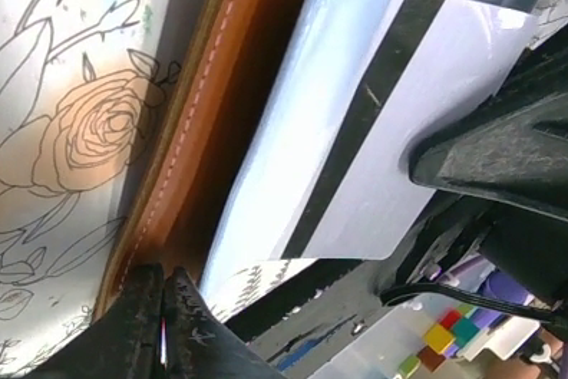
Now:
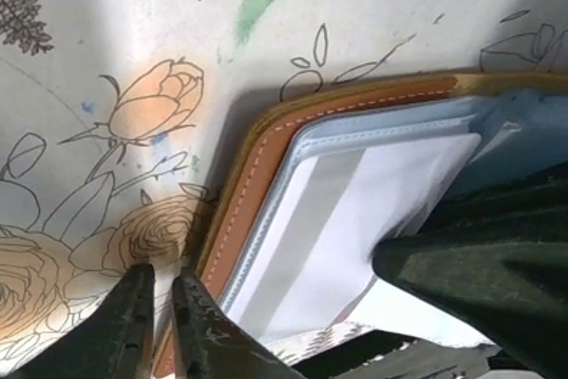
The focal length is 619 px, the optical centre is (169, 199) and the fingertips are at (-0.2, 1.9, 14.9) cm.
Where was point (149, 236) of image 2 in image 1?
[90, 133]
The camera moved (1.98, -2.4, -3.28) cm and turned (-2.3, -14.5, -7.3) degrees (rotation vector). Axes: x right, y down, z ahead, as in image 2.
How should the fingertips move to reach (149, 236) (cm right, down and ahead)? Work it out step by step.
Match in image 1: (90, 133)
Lens distortion: small
With the camera's turn undone = (90, 133) rotated by (2.3, 14.5, 7.3) degrees = (258, 108)
Shift in y = 108 − 236 = -128 px
Pixels from centre = 108 − 199 = -91 px
Depth = (focal length × move down − pixels from centre × move ahead) ÷ shift = (619 × (-2.4) − (-91) × (-3.28)) ÷ (-128) = (-1485.6 − 298.48) ÷ (-128) = -1784.08 ÷ (-128) = 13.9 cm
Right of the camera = (x − centre x) × depth ÷ focal length = (149 − 169) × 13.9 ÷ 619 = -0.4 cm
Down from the camera = (y − centre y) × depth ÷ focal length = (236 − 199) × 13.9 ÷ 619 = 0.8 cm
Offset = (right, down, depth) − fingertips = (-0.4, 0.8, 13.9) − (-0.2, 1.9, 14.9) = (-0.2, -1.1, -1.0) cm
Would closing now pinch that exact spot? maybe
